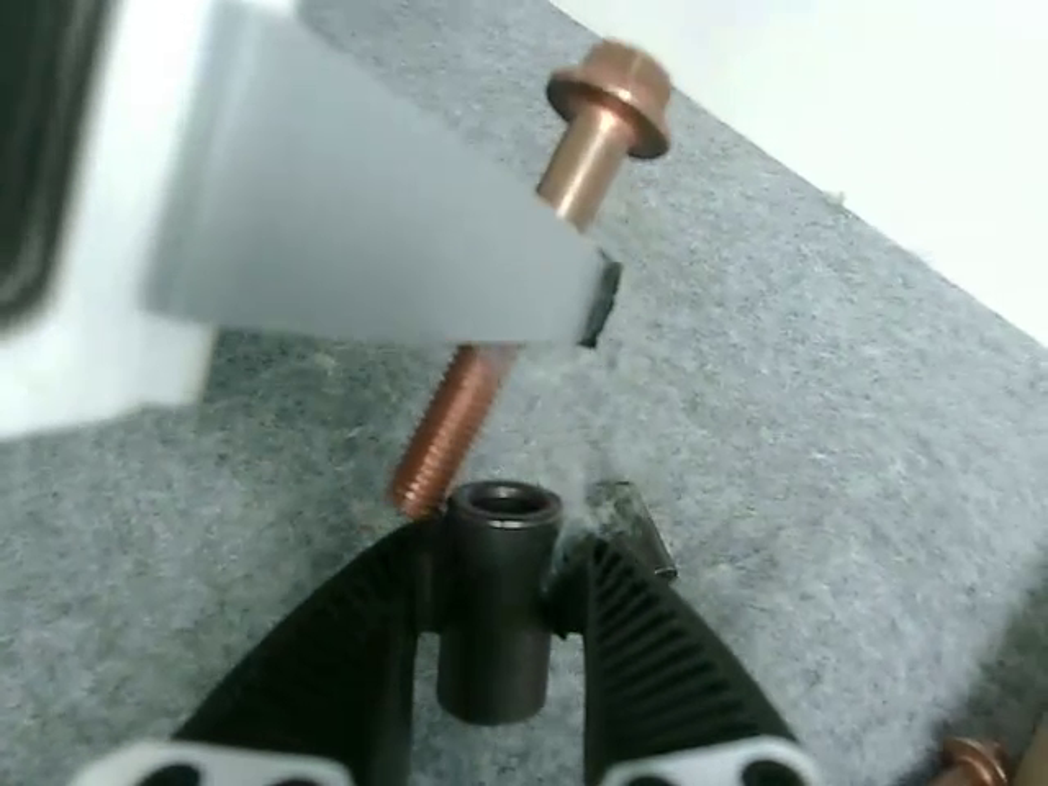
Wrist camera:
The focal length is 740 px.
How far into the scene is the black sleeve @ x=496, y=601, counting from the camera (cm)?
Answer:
The black sleeve @ x=496, y=601 sits about 11 cm away.
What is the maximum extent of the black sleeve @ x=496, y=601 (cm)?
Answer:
Around 4 cm, longest side.
